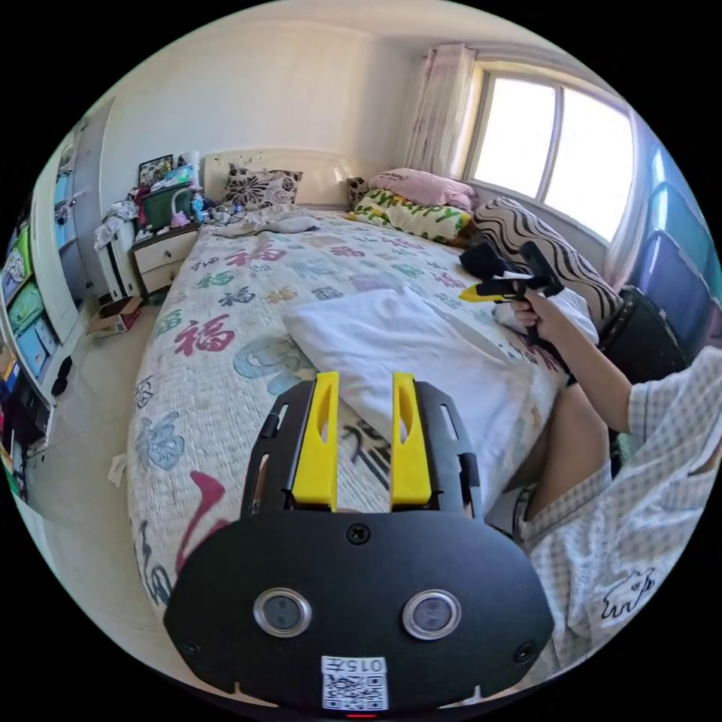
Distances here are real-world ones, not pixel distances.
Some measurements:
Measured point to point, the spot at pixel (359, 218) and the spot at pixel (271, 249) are 96.9 cm apart.
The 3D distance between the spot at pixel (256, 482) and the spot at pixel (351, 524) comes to 3.8 cm.
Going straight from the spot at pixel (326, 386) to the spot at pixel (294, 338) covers 23.2 cm.
